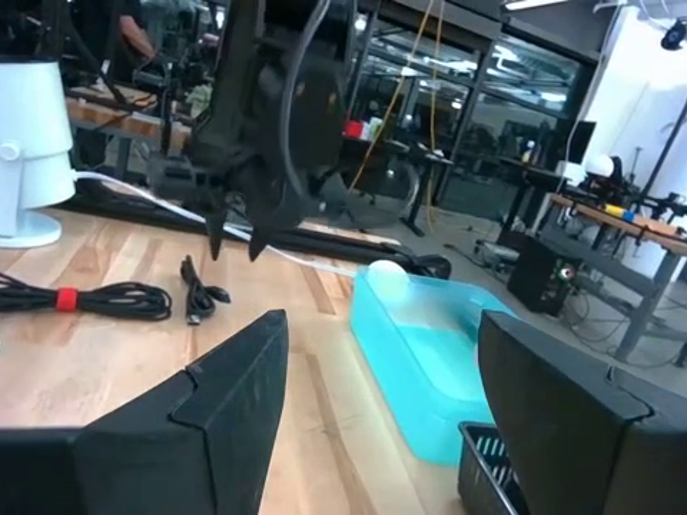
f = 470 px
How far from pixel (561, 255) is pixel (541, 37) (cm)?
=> Roughly 262.4 centimetres.
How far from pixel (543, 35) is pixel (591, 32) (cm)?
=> Roughly 56.6 centimetres.
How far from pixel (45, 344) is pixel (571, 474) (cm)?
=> Roughly 41.0 centimetres.
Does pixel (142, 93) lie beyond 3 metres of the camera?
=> Nope
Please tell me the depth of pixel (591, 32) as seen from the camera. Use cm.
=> Close to 478.1 centimetres.
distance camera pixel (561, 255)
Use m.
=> Around 3.352 metres.
